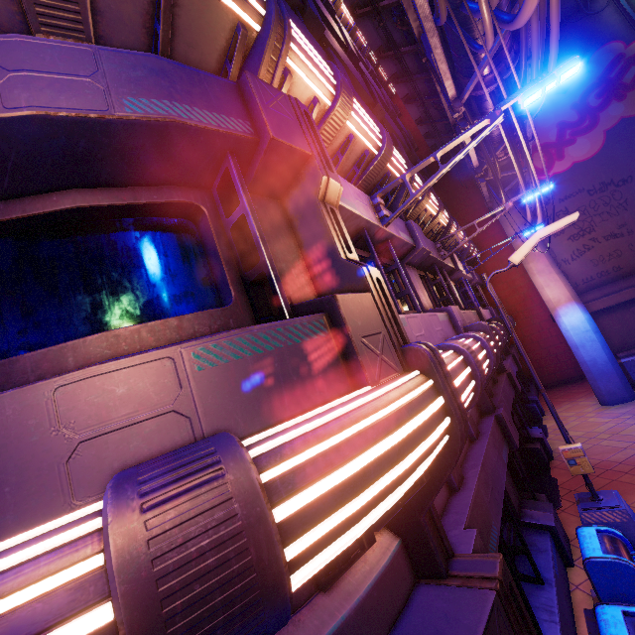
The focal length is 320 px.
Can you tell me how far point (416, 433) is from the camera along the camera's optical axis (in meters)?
2.11

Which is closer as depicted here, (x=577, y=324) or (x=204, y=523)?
(x=204, y=523)

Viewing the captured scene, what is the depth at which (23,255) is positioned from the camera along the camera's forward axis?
2434 millimetres

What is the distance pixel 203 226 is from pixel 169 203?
1.09 feet

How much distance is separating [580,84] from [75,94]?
2280 centimetres

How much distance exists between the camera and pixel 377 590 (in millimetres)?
2404

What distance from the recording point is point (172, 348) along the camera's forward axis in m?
1.84

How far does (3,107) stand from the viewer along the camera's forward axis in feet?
6.44

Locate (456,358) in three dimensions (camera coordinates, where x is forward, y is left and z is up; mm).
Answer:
(3744, -1644, -486)

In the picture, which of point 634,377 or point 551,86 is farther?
point 634,377

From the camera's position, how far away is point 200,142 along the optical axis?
102 inches

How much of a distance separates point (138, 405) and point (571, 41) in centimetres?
2480

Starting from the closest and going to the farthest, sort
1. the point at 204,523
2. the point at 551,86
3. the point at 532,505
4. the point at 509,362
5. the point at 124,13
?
the point at 204,523
the point at 124,13
the point at 551,86
the point at 532,505
the point at 509,362

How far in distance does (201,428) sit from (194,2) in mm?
3937

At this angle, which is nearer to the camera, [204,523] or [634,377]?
[204,523]

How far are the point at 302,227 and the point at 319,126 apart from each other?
8.87ft

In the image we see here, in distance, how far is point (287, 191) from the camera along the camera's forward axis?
11.0 ft

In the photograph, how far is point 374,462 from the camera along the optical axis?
1.77 metres

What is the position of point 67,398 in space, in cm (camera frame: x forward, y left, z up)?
(161, 126, -41)

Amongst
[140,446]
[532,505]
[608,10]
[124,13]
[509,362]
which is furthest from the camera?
[608,10]

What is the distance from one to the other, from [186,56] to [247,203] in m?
2.09

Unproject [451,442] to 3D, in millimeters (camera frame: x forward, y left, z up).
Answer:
(2570, -1088, -1008)

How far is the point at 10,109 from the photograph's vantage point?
1.97 metres
